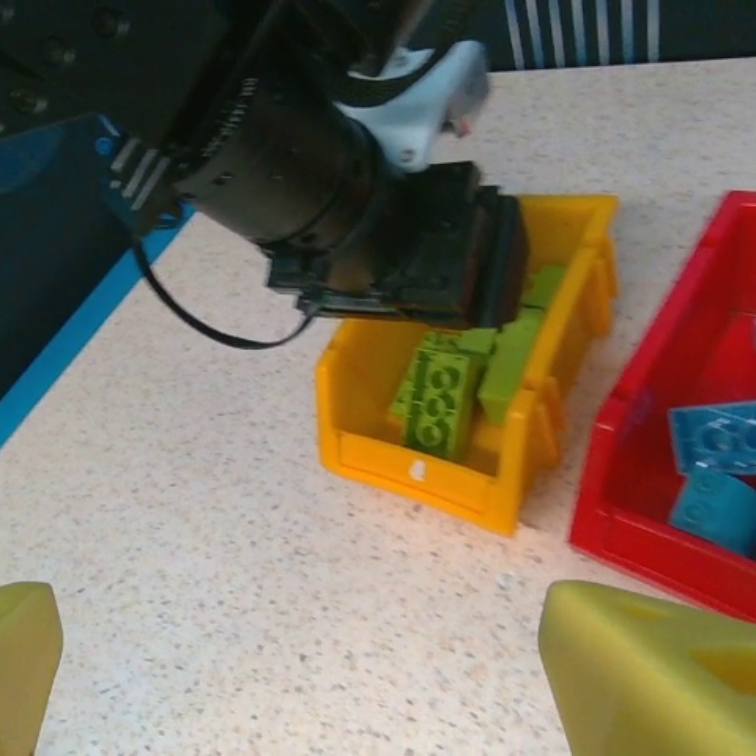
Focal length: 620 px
Operator: Going sideways, which direction moves the gripper toward the green lego near column 504, row 370: right or left?
Robot: right
Operator: Right or left? Which way must the blue brick near column 739, row 440 be moved for it to appear horizontally centred in the photo?
Robot: left
